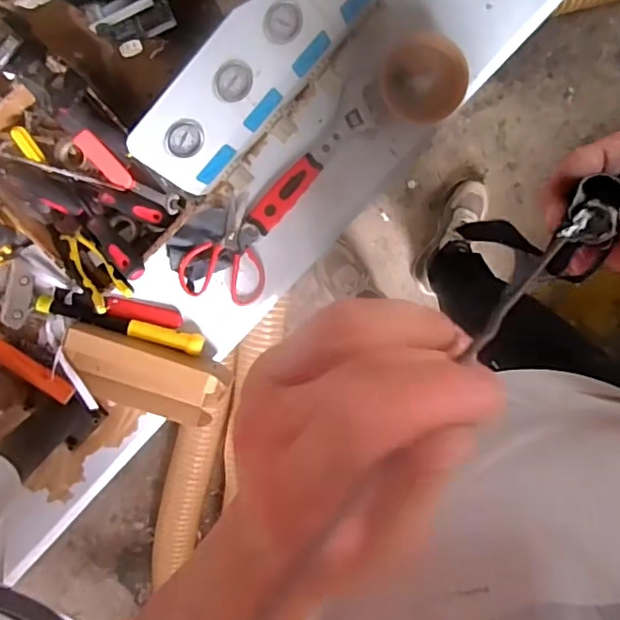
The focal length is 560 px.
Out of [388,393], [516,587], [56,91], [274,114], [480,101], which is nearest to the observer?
[388,393]

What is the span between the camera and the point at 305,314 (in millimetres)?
1423

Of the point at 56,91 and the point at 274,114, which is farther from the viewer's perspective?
the point at 274,114

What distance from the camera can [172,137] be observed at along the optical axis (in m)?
0.641

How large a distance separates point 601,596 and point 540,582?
2.2cm

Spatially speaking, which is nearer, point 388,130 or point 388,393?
point 388,393

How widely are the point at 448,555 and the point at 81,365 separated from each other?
708 millimetres

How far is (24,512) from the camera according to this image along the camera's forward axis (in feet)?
2.988

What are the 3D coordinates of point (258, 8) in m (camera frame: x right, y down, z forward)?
(-0.057, -0.331, 0.586)

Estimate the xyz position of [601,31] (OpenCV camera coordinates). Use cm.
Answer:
(65.1, -62.2, 120.6)

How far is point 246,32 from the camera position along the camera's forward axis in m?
0.599

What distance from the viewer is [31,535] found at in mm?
925

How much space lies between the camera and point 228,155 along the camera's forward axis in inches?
27.74

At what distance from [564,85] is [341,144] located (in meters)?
0.764

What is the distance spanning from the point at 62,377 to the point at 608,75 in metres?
1.270

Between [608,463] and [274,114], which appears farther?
[274,114]

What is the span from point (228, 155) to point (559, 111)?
35.92 inches

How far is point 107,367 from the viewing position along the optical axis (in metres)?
0.874

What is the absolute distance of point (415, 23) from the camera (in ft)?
2.413

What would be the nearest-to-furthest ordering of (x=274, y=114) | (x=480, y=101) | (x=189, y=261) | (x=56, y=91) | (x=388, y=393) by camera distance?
(x=388, y=393) < (x=56, y=91) < (x=274, y=114) < (x=189, y=261) < (x=480, y=101)

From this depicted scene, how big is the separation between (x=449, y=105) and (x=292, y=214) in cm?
26.0

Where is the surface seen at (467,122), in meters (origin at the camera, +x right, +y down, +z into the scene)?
(0.363, -0.435, 1.271)

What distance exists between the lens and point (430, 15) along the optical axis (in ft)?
2.391
